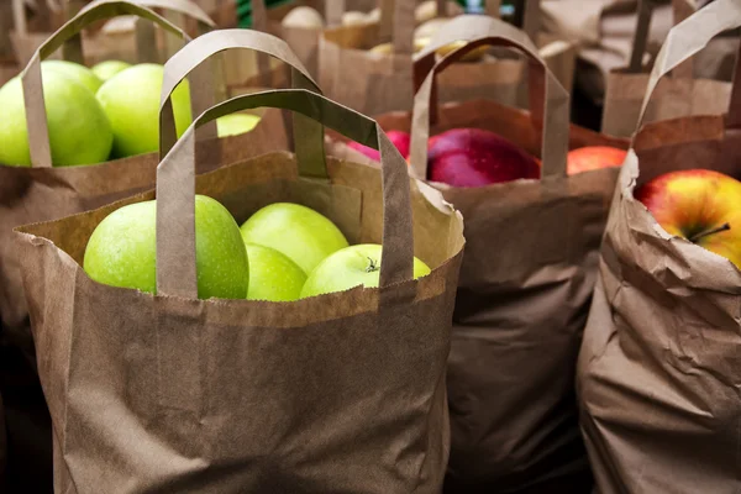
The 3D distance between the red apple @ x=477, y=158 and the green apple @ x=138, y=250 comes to 11.8in.
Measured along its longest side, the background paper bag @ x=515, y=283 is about 12.2in.
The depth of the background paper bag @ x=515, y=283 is 29.7in.
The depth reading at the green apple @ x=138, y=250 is 23.0in.
